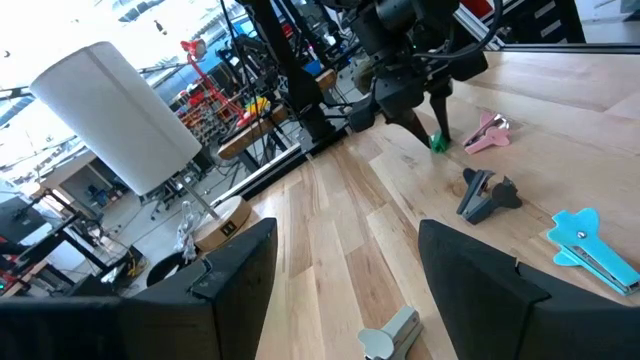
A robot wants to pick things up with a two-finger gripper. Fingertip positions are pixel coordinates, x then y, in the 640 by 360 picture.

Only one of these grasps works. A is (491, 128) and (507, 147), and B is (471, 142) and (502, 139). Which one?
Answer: A

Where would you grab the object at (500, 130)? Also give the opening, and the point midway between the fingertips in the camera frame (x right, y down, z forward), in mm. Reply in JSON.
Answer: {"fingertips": [[453, 151], [526, 127]], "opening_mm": 86, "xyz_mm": [203, -53, 395]}

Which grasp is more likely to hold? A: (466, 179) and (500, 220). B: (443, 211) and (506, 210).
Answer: A

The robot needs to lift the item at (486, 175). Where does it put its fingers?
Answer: [[458, 193], [534, 196]]

